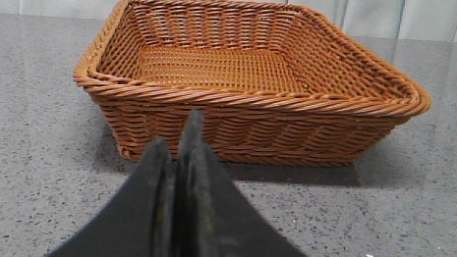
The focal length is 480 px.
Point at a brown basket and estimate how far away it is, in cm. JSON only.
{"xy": [285, 104], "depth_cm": 30.0}
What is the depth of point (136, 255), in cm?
6.7
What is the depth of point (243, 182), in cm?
32.8
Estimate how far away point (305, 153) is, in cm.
33.9
